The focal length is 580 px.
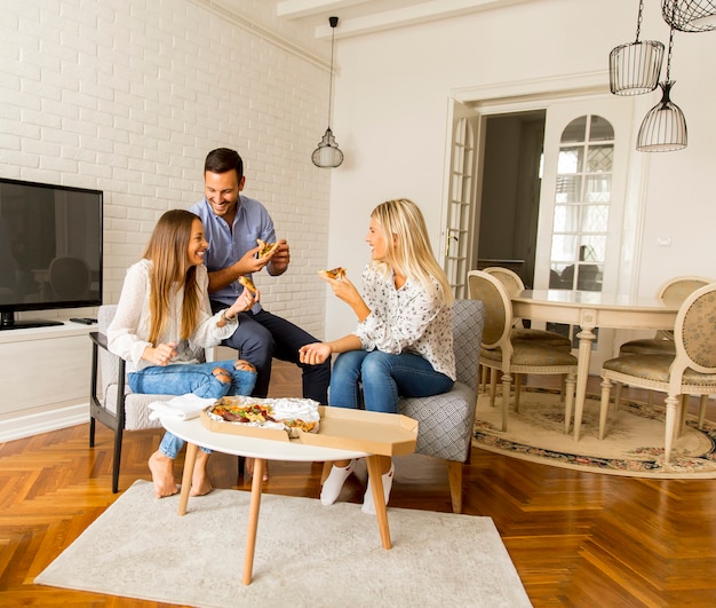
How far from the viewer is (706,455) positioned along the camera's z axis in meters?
2.86

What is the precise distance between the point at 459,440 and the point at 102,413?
1396 mm

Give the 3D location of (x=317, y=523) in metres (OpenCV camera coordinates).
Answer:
(-0.14, 0.74, 1.96)

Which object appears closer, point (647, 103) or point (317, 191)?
point (647, 103)

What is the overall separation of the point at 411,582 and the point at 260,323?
126 centimetres

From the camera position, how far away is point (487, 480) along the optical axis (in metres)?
2.45

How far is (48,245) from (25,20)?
1.18 m

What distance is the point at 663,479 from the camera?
100 inches

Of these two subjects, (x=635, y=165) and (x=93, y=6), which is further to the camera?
(x=635, y=165)

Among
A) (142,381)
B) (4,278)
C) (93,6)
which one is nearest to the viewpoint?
(142,381)

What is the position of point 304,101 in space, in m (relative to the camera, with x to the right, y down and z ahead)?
(-0.48, -1.82, 5.22)

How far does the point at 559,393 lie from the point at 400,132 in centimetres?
273

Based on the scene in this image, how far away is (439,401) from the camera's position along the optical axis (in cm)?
213

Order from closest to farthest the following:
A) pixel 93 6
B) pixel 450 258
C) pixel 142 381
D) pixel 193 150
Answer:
pixel 142 381
pixel 93 6
pixel 193 150
pixel 450 258

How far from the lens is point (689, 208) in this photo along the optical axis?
161 inches

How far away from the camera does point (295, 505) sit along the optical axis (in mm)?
2098

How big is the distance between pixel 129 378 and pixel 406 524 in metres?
1.13

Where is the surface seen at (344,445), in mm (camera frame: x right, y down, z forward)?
(-35, 380, 1556)

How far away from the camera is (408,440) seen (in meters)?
1.64

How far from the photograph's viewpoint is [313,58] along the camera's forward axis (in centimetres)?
526

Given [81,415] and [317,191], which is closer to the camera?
[81,415]

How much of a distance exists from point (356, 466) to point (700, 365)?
163cm

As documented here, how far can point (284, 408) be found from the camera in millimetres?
1789
